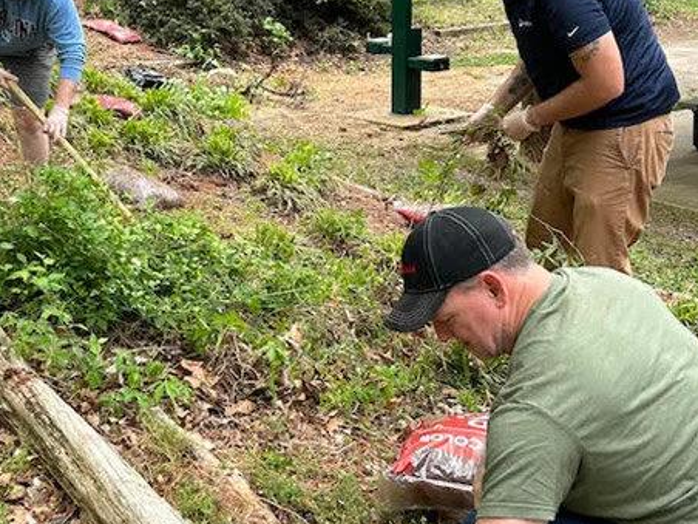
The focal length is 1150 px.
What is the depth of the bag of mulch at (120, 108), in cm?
869.5
